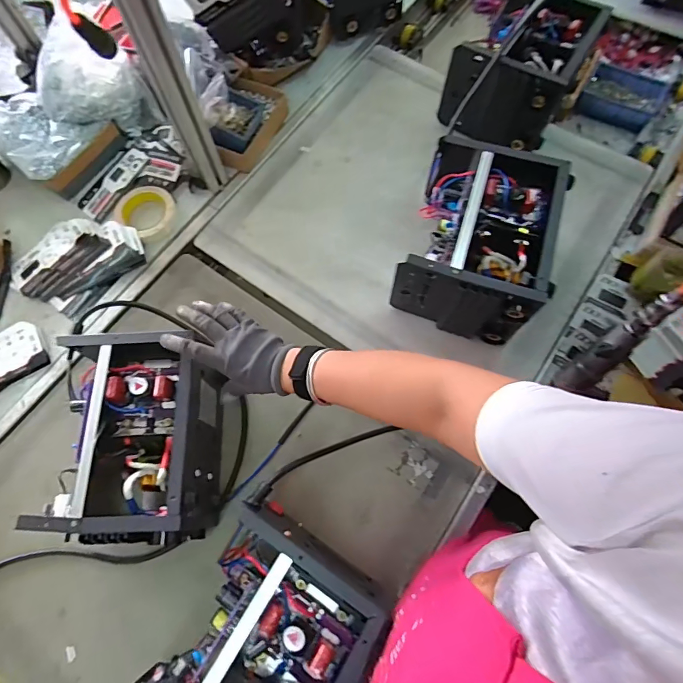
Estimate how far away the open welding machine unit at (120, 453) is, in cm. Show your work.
Opposite edges: (119, 333), (119, 543)
Actual size ≈ 27.5 cm
Size in the image = 543 - 333 = 210 px
Focal length ≈ 420 px
Depth = focal length * actual size / size in the image = 420 * 27.5 / 210 = 55.0 cm
